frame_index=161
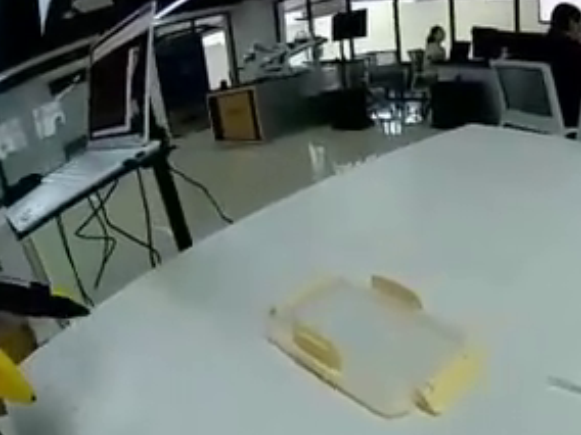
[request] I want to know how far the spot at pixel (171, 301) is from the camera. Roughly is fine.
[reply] 0.5 m
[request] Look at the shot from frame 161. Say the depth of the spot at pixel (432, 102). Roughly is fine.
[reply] 4.2 m
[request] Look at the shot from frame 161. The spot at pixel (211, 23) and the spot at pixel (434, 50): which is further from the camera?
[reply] the spot at pixel (211, 23)
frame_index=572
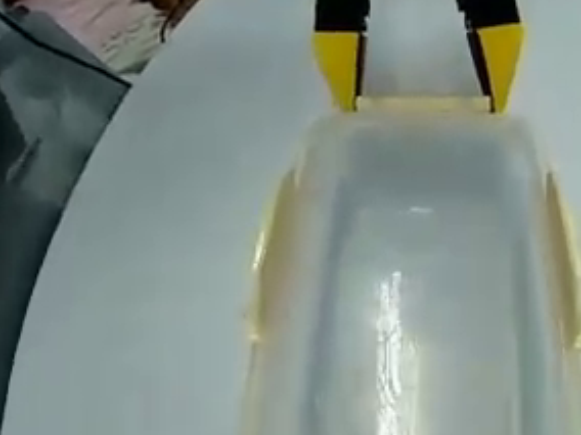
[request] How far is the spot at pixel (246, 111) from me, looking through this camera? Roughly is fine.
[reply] 0.4 m
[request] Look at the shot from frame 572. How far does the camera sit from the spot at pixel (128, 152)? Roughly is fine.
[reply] 0.4 m
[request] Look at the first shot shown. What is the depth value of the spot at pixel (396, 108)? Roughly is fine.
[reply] 5.1 m
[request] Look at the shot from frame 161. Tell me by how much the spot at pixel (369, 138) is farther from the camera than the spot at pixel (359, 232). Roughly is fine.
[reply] 4.0 m
